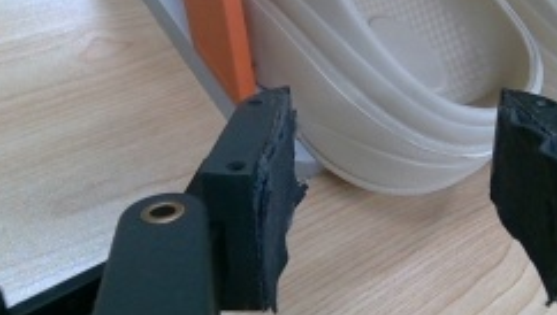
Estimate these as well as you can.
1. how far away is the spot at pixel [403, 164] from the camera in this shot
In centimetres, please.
16.3 centimetres
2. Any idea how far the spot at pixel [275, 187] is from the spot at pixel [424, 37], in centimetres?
12.7 centimetres
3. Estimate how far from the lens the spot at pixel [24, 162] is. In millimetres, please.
175 millimetres
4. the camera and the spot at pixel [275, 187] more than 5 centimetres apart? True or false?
true
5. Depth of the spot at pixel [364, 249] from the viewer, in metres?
0.185 metres
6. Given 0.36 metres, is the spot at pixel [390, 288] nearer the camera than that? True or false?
true
